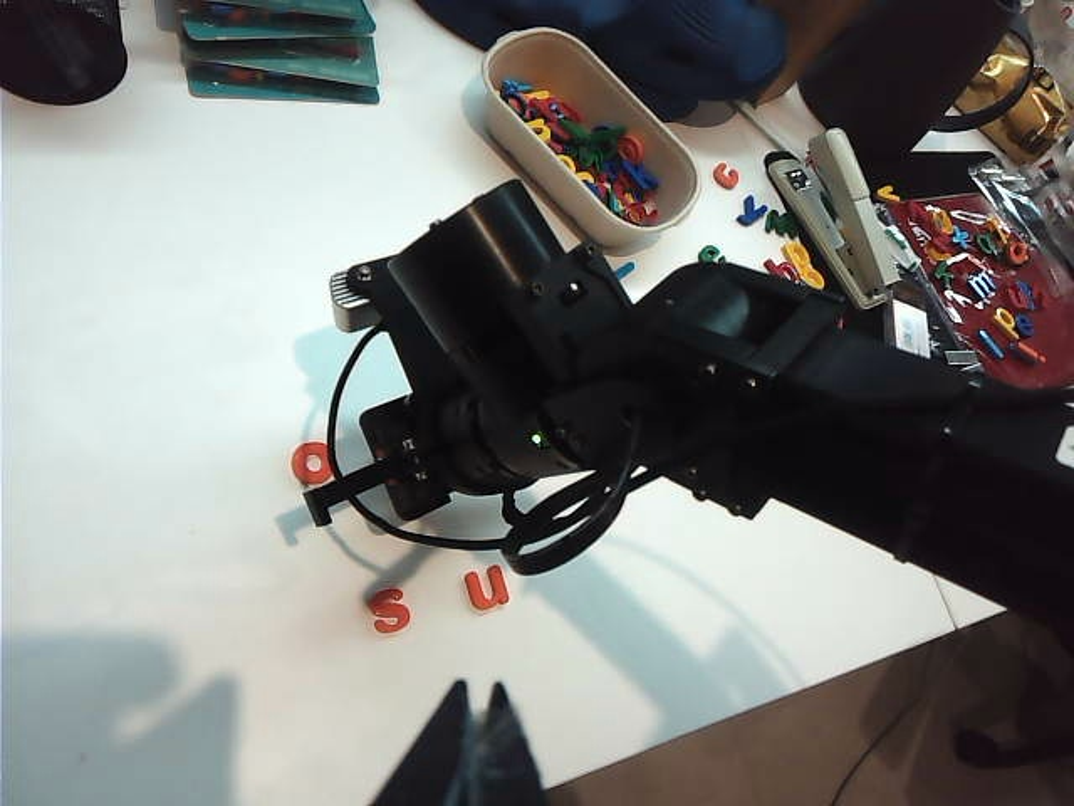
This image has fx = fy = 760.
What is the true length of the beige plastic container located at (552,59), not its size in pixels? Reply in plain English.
Around 0.188 meters, longest side.

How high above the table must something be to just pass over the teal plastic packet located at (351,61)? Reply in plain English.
Its top is 0.017 meters up.

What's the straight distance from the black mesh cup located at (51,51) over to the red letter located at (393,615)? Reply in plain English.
That's roughly 0.392 meters.

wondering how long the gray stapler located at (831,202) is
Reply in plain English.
It comes to about 0.135 meters.

